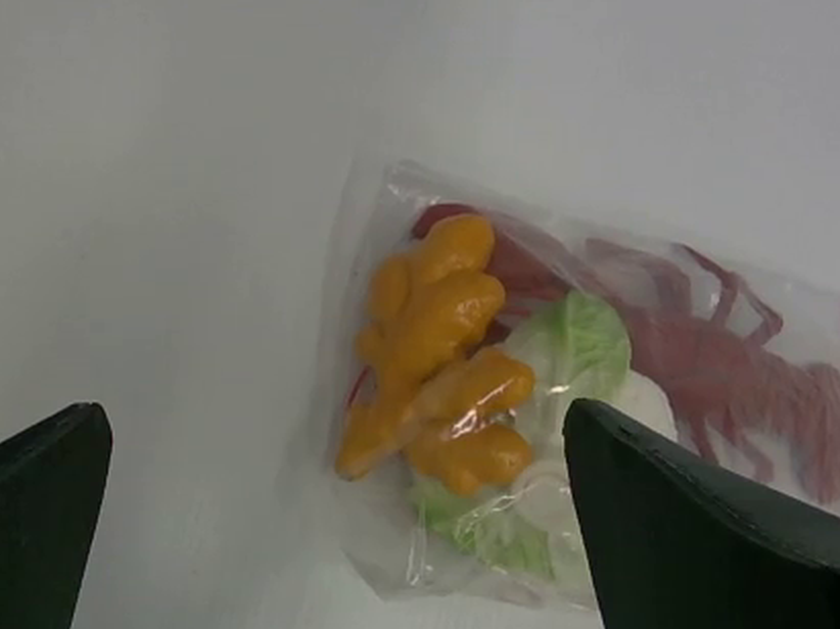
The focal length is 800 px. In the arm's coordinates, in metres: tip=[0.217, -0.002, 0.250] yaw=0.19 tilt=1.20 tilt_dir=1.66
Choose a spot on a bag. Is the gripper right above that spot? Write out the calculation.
Bag: pixel (489, 309)
Going straight down, the gripper lands at: (208, 516)
Gap right in the picture: about 0.113 m
Gap up in the picture: about 0.086 m
Picture right, in the arm's axes = (cos(yaw), sin(yaw)) = (cos(0.19), sin(0.19)) = (0.982, 0.189)
Picture up, in the arm's axes = (-sin(yaw), cos(yaw)) = (-0.189, 0.982)
Move = gap right * picture right + gap up * picture up = 0.113 * (0.982, 0.189) + 0.086 * (-0.189, 0.982) = (0.095, 0.106) m
New position = tip + move = (0.217, -0.002) + (0.095, 0.106) = (0.312, 0.104) m
Length of the move = sqrt(0.095^2 + 0.106^2) = 0.142 m
Lined up (within 0.02 m)? 0.142 >= 0.02, so no
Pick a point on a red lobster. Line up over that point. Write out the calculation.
Red lobster: pixel (724, 384)
Going straight down, the gripper lands at: (208, 516)
Gap right in the picture: about 0.279 m
Gap up in the picture: about 0.075 m
Picture right, in the arm's axes = (cos(yaw), sin(yaw)) = (cos(0.19), sin(0.19)) = (0.982, 0.189)
Picture up, in the arm's axes = (-sin(yaw), cos(yaw)) = (-0.189, 0.982)
Move = gap right * picture right + gap up * picture up = 0.279 * (0.982, 0.189) + 0.075 * (-0.189, 0.982) = (0.260, 0.126) m
New position = tip + move = (0.217, -0.002) + (0.260, 0.126) = (0.477, 0.124) m
Length of the move = sqrt(0.260^2 + 0.126^2) = 0.289 m
Lined up before the move (within 0.02 m)? 0.289 >= 0.02, so no
